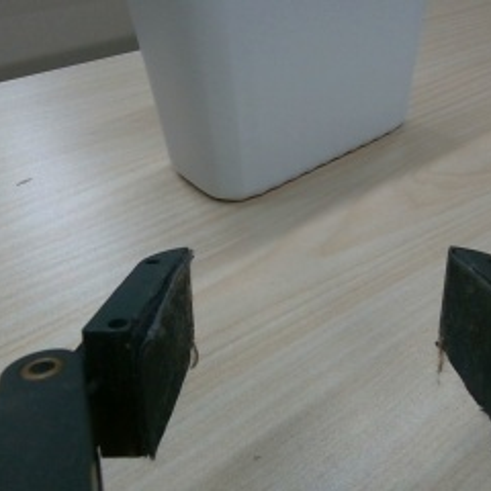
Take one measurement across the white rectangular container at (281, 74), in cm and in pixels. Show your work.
True size: about 14.2 cm
Opposite edges: (154, 100), (408, 100)
Apparent size = 408 - 154 = 254 px
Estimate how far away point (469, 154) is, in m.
0.245
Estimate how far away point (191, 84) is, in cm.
18.3
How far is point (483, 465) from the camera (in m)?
0.114
